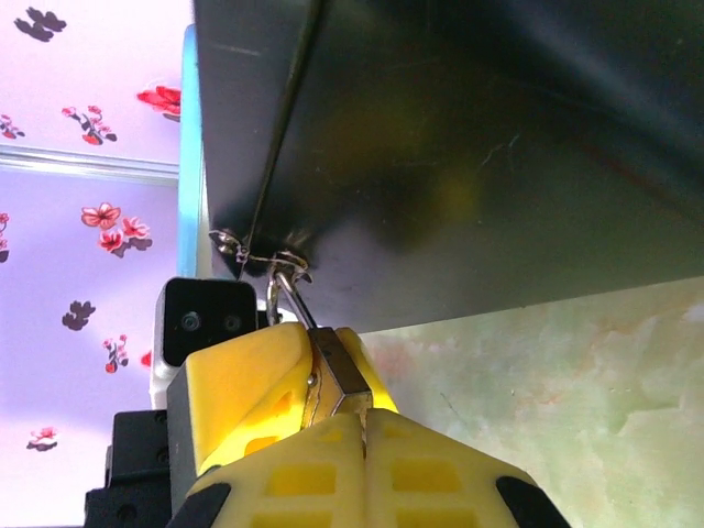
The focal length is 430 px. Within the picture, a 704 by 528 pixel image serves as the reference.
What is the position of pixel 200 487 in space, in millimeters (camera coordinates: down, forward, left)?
(33, 63, 23)

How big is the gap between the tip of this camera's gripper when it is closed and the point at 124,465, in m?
0.094

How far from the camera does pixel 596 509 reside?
16.0 cm

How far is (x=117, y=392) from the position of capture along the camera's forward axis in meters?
0.758

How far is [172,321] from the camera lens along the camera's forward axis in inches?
7.09

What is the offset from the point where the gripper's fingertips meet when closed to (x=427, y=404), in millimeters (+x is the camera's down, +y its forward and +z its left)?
(60, 203, -48)

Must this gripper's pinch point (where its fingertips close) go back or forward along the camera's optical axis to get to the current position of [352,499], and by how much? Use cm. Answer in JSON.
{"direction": "back", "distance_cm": 3.4}

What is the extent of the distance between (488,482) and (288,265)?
0.105 m

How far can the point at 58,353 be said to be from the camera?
29.57 inches

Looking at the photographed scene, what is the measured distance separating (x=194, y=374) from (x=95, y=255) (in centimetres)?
84.5

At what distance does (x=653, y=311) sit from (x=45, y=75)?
0.832 metres

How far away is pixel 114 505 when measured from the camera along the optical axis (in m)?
0.132

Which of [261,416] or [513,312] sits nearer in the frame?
[261,416]

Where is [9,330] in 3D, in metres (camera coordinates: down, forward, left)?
(0.115, 0.742, 0.605)

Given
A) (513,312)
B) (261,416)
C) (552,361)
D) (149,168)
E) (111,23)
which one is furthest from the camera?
(149,168)

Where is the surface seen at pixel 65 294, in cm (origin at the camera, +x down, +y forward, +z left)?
(5.4, 78.4, 53.5)

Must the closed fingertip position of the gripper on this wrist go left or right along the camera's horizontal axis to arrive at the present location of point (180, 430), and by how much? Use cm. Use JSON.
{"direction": "left", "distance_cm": 4.9}

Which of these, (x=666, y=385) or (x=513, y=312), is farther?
(x=513, y=312)

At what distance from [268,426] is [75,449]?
80.6cm

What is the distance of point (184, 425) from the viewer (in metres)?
0.113

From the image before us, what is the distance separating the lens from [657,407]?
140 millimetres

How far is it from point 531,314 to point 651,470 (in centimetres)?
7.7

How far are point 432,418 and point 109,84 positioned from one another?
0.708 m

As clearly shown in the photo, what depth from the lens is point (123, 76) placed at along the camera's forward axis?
26.07 inches

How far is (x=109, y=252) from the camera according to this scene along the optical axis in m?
0.830

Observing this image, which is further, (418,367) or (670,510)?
(418,367)

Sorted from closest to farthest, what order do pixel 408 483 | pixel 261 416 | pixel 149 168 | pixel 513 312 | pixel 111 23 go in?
pixel 408 483, pixel 261 416, pixel 513 312, pixel 111 23, pixel 149 168
